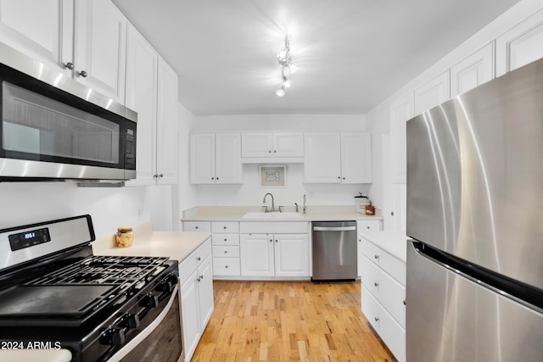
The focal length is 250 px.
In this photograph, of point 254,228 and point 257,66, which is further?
point 254,228

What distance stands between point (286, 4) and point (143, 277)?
1640mm

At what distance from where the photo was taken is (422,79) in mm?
2395

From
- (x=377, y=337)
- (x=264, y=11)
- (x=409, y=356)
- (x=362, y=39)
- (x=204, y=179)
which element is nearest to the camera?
(x=409, y=356)

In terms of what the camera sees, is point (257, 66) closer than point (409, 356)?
No

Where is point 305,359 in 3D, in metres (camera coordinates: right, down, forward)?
(0.25, 1.35, 1.90)

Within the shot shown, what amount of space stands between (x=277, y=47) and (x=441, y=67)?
140 cm

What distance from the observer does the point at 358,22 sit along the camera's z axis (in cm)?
159

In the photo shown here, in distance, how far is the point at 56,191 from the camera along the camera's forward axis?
142 cm

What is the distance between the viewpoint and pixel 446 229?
0.94 meters

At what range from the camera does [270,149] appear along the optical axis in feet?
11.9

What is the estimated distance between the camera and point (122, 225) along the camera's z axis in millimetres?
2045

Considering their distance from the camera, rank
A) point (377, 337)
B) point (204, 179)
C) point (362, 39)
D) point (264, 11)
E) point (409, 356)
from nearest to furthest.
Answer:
point (409, 356) < point (264, 11) < point (362, 39) < point (377, 337) < point (204, 179)

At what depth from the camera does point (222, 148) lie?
362 cm

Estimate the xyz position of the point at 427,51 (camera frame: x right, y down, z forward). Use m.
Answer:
(1.22, -1.02, 1.96)

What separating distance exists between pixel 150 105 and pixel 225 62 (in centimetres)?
72

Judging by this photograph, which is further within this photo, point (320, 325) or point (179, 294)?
point (320, 325)

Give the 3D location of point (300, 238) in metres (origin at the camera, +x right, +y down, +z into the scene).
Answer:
(0.39, 0.77, 3.33)

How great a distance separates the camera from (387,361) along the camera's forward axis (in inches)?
73.1

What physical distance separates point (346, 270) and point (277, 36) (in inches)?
111

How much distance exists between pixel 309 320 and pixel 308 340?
11.6 inches

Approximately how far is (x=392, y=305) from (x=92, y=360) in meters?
1.78

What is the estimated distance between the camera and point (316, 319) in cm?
245
